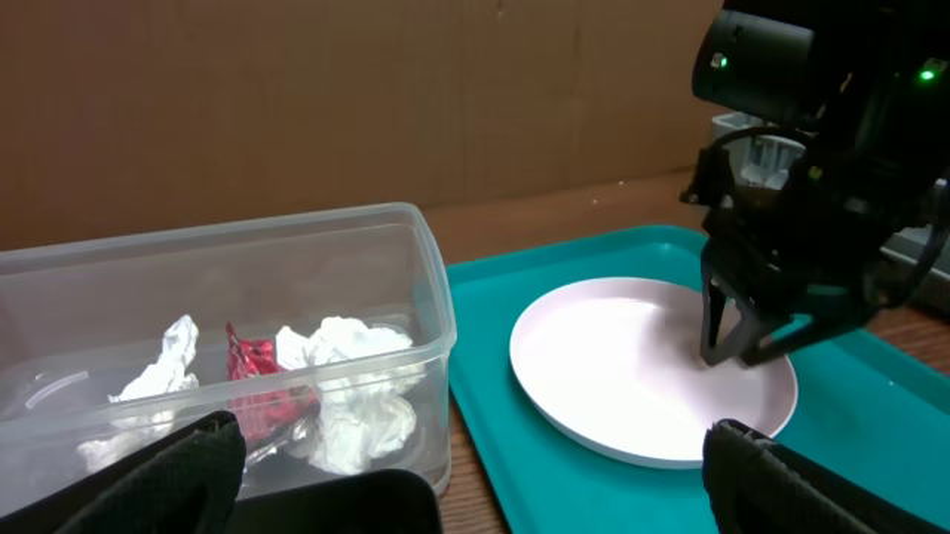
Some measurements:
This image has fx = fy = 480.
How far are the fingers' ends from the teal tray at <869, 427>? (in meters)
0.324
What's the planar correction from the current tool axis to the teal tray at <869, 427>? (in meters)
right 0.245 and down 0.147
